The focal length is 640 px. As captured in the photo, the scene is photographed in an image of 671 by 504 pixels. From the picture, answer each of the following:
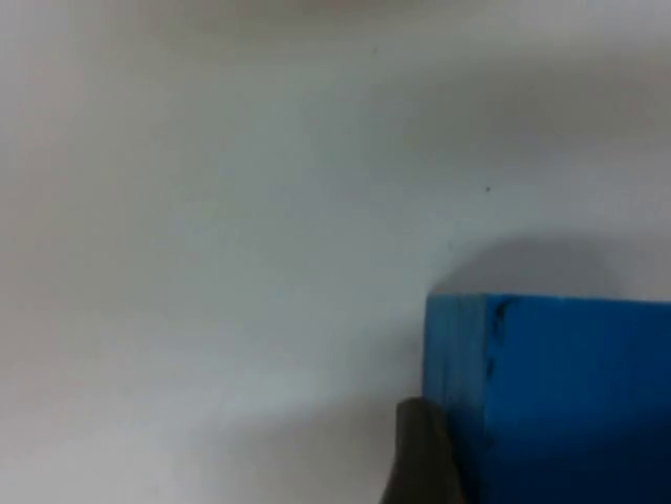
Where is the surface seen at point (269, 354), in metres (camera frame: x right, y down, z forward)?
(-0.014, 0.018, 0.139)

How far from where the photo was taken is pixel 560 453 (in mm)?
89

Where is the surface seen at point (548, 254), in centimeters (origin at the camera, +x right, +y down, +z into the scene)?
(4.8, -0.3, 14.4)

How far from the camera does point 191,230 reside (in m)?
0.139

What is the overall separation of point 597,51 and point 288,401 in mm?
105

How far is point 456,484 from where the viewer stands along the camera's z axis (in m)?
0.082

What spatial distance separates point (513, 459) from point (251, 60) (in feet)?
0.323

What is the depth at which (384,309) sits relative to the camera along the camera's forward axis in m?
0.141

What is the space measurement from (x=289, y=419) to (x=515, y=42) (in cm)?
9.8

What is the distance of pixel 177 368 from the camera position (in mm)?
138

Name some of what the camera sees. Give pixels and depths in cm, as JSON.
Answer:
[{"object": "large blue block", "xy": [566, 390], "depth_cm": 9.0}]

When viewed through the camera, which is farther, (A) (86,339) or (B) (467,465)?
(A) (86,339)

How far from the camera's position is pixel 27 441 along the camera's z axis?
13.6cm

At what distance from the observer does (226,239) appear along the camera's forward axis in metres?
0.139

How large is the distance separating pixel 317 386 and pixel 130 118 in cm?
7.1

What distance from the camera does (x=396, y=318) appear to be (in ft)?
0.464
